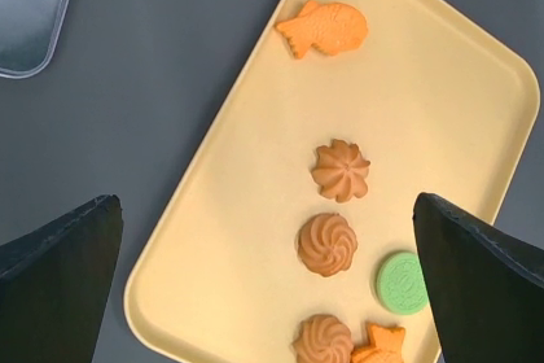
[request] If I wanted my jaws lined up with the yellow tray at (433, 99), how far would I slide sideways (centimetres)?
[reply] Right: 12.5 cm
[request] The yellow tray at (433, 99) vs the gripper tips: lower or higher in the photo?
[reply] Higher
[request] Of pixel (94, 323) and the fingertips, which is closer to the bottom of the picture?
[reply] Pixel (94, 323)
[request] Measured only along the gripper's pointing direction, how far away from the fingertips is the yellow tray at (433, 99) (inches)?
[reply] 7.5 in
